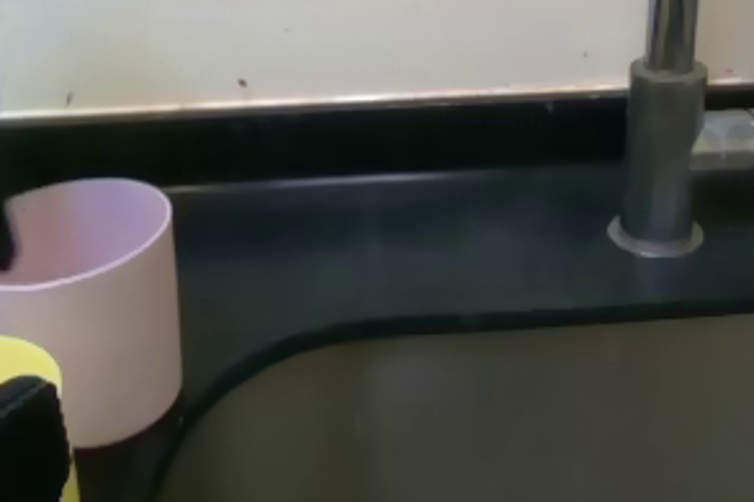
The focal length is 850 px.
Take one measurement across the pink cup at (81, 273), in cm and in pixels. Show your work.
True span ≈ 9.7 cm
Edge pixels: (19, 196), (176, 390)
Span in the image = √((176 - 19)² + (390 - 196)²) = 250 px
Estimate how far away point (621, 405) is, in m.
0.402
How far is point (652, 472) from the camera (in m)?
0.418
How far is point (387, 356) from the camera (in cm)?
38.4
